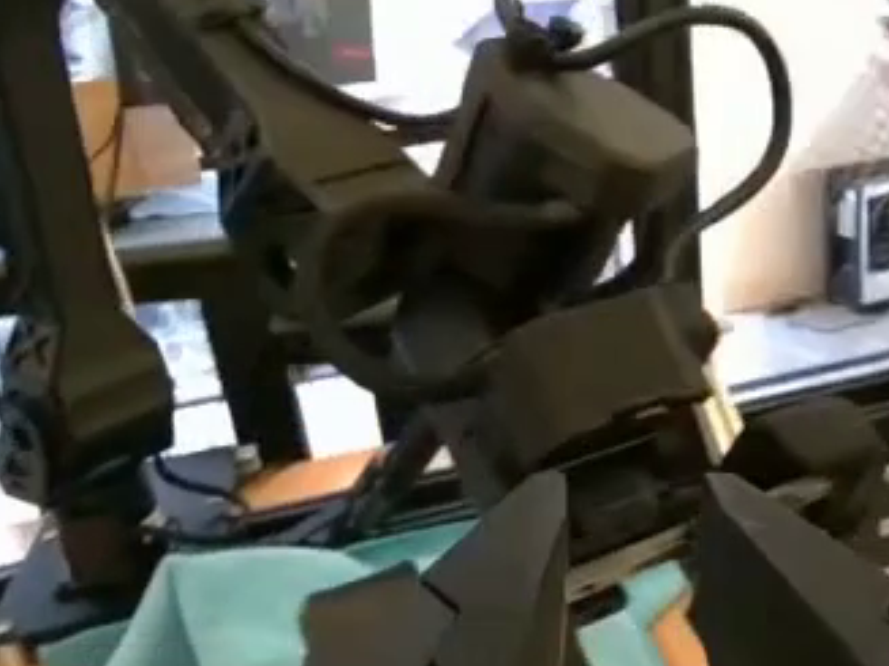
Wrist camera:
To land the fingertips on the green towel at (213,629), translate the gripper 18.5 cm left, 22.3 cm down and 27.4 cm forward.
